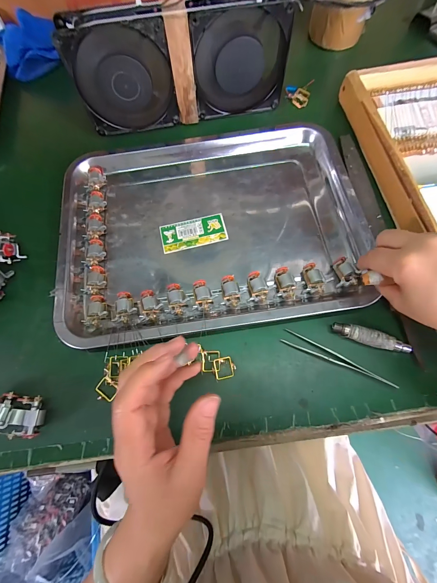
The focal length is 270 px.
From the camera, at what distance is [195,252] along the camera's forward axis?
12.81 inches

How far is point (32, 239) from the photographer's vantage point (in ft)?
1.119

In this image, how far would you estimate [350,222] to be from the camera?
0.312 m

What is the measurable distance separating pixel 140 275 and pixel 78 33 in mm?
264

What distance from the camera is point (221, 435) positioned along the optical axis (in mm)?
251

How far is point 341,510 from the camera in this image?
31.2 centimetres

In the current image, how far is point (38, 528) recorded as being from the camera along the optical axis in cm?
74.9

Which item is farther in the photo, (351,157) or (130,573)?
(351,157)

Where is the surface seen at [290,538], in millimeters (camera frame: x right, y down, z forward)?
(76, 261, 287)

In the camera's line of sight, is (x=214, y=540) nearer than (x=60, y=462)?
No

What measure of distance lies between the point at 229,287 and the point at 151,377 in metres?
0.147

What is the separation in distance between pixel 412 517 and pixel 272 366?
1013mm

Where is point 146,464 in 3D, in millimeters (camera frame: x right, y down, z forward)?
(-45, 107, 168)

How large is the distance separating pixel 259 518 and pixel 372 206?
1.289ft

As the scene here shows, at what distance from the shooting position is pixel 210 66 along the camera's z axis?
13.43 inches

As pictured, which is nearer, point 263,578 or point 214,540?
point 263,578

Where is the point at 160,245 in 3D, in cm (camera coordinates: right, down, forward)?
(-7.1, -5.6, 32.9)

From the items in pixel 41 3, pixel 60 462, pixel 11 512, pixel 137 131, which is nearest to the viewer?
pixel 60 462

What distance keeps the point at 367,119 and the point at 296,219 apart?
16.2cm

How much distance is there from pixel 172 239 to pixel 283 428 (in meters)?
0.237

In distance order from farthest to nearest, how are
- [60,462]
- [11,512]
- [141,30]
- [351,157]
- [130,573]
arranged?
[11,512], [351,157], [141,30], [60,462], [130,573]

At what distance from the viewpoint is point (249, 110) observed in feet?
1.323

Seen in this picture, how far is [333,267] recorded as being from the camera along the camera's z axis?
30.1 centimetres
